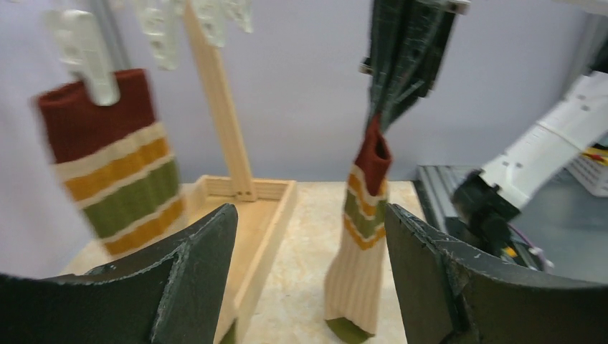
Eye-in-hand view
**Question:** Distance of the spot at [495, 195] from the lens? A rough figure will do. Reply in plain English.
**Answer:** The z-distance from the camera to the spot at [495, 195] is 44 centimeters.

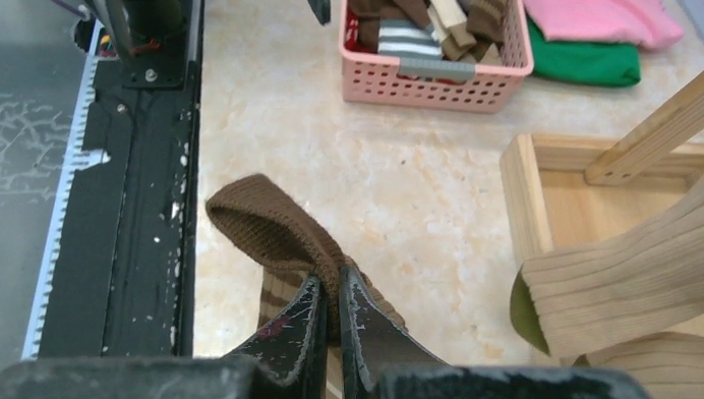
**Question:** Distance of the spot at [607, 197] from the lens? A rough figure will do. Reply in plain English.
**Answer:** The z-distance from the camera to the spot at [607, 197] is 50 centimeters.

